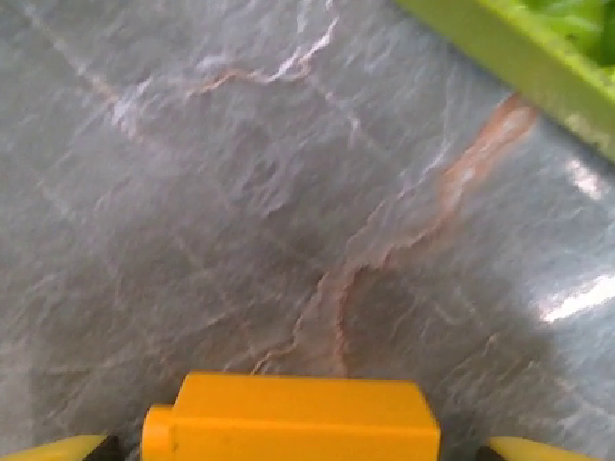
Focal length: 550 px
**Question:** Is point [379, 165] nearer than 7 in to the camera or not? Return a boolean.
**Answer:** true

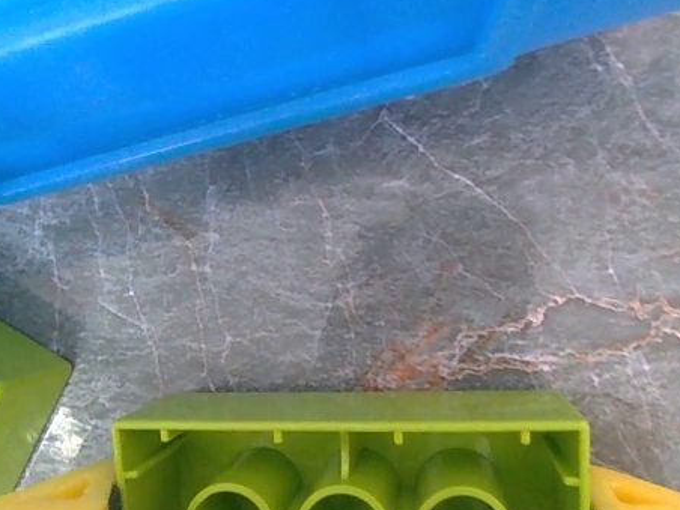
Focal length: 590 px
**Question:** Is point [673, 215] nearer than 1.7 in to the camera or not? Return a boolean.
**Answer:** false

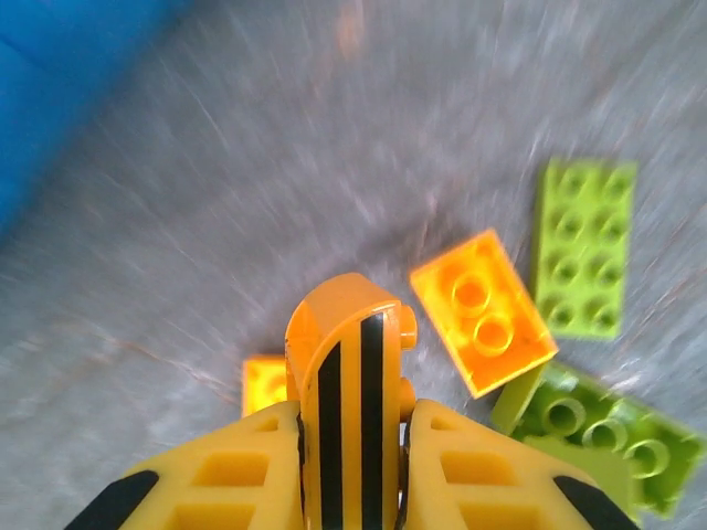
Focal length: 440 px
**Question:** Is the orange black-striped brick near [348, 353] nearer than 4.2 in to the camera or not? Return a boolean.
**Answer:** true

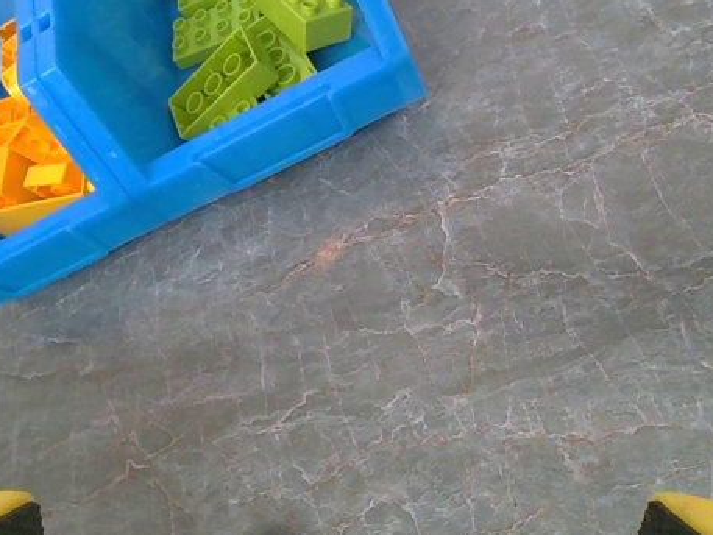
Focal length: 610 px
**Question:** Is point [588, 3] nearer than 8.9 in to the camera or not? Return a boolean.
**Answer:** false

